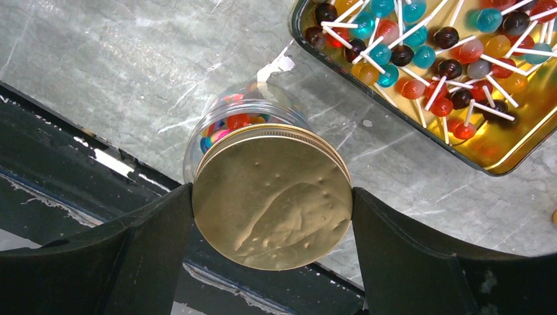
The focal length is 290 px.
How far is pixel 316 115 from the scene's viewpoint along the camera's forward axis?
0.22 metres

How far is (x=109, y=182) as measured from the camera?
0.764ft

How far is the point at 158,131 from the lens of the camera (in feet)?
0.71

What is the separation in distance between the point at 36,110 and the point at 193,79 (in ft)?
0.39

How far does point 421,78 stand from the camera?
0.20 m

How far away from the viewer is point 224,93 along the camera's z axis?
8.14 inches

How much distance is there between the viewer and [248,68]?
200 millimetres

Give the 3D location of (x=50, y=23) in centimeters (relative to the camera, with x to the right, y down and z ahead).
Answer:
(-15.0, -8.5, 18.2)

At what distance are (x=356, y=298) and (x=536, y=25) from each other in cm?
28.5

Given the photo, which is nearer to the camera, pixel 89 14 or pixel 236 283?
pixel 89 14

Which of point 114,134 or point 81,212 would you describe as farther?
point 81,212

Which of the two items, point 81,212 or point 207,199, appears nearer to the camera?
point 207,199

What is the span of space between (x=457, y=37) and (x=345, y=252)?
20.5 centimetres

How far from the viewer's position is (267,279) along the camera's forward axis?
290mm

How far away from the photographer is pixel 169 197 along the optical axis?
0.404 ft

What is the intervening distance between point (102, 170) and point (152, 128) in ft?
0.19

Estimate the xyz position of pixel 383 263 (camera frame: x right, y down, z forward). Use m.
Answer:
(0.035, 0.037, 0.098)

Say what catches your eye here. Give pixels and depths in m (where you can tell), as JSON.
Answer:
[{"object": "small clear jar", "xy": [192, 154]}, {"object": "gold tin", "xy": [525, 131], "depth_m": 0.186}]
